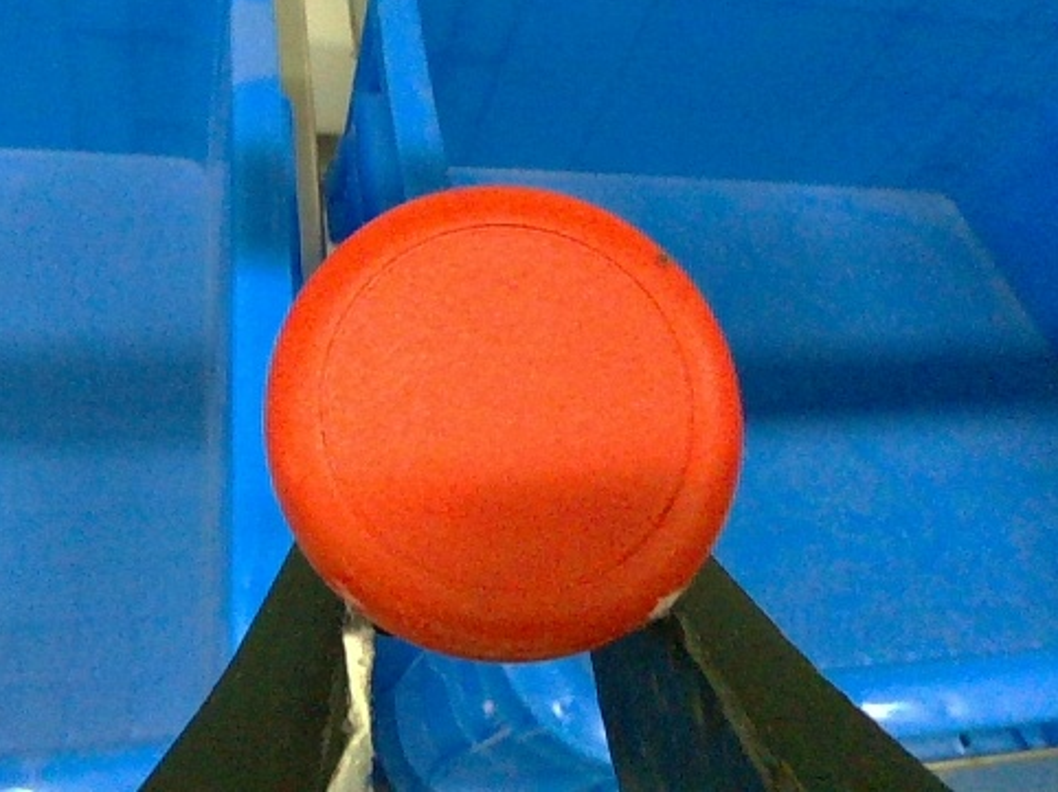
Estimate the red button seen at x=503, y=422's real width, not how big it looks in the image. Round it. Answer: 4 centimetres
